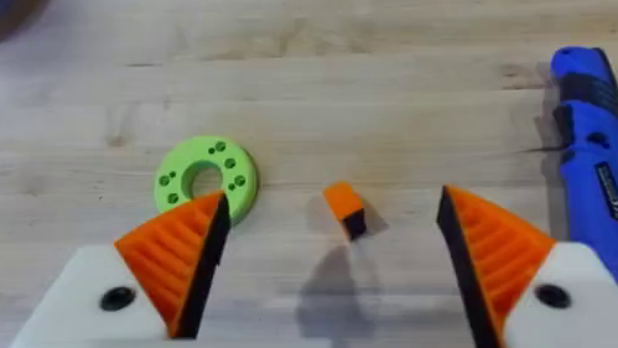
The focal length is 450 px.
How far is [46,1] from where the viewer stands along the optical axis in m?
0.516

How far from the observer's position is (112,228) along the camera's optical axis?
1.386 ft

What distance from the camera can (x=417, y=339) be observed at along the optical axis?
0.356 meters

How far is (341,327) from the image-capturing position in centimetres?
36.8

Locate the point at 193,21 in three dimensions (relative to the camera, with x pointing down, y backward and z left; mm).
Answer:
(-160, -478, 120)

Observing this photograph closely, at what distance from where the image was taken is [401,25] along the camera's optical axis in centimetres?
44.1

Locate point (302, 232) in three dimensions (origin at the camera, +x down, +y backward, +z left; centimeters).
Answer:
(5.1, -39.5, 0.5)

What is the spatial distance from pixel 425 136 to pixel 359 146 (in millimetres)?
60

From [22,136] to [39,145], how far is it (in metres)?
0.022

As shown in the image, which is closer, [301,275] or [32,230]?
[301,275]

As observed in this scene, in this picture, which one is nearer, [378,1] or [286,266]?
[286,266]

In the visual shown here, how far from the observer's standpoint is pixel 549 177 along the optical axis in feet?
1.238

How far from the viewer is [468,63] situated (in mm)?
418

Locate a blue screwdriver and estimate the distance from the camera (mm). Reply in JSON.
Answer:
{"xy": [601, 162], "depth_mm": 335}

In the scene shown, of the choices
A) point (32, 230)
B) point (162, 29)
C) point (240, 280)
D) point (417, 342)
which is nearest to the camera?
point (417, 342)

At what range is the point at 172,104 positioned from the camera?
45.1 cm

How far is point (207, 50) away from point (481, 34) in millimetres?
271

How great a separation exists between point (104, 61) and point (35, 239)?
18.9cm
